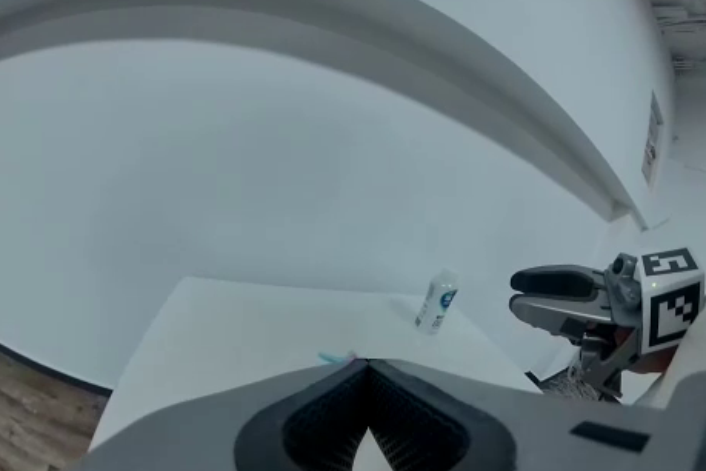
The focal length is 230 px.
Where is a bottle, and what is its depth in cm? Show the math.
Location: (437, 302)
Edges: (422, 332), (450, 271)
Span in the image = sqrt((450 - 422)**2 + (332 - 271)**2) = 67 px
Actual span ~ 17.1 cm
Depth = focal length * actual span / span in the image = 230 * 17.1 / 67 = 58.7 cm
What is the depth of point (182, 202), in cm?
50.6
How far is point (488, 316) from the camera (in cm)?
99.4
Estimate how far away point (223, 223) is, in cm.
55.6
